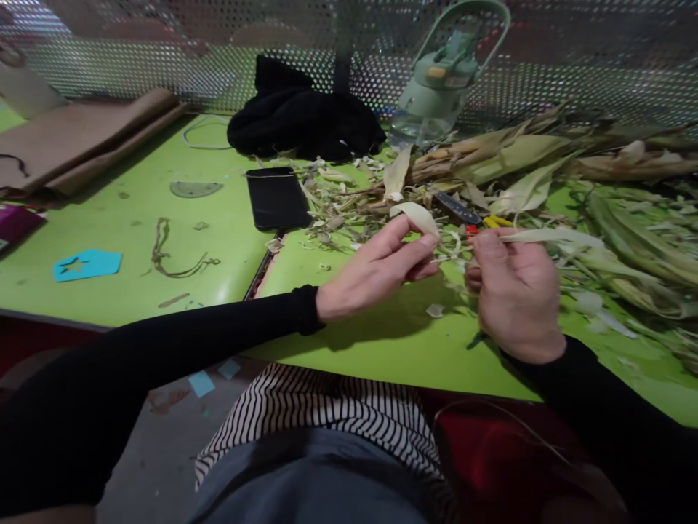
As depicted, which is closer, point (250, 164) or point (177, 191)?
point (177, 191)

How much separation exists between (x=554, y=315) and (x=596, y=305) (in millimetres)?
168

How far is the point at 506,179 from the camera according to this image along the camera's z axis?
1.347 feet

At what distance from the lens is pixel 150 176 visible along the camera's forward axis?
14.36 inches

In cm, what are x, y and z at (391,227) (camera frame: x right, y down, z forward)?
(3.4, -3.8, 19.4)

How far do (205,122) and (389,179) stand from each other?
44.3 cm

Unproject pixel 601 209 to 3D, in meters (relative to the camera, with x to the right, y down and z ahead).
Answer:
(0.358, -0.099, 0.362)

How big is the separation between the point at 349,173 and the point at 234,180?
19.6cm

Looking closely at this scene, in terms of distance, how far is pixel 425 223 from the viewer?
0.194 metres

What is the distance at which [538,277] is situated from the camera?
0.587ft

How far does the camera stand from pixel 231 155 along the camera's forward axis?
1.351ft

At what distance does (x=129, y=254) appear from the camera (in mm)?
279

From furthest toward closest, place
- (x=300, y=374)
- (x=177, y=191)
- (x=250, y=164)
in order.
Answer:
(x=300, y=374)
(x=250, y=164)
(x=177, y=191)

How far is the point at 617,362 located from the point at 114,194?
2.342 ft

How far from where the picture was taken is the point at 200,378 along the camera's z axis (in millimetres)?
882

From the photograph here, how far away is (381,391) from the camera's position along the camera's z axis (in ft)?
1.569

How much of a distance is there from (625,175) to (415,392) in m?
0.670

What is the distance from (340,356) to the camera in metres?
0.234

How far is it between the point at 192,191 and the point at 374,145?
0.351 metres

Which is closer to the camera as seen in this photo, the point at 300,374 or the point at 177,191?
the point at 177,191

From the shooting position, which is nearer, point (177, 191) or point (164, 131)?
point (177, 191)

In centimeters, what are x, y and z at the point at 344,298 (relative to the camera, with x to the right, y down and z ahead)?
(-0.4, 3.7, 18.0)

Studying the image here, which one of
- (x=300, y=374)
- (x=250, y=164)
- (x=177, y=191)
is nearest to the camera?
(x=177, y=191)
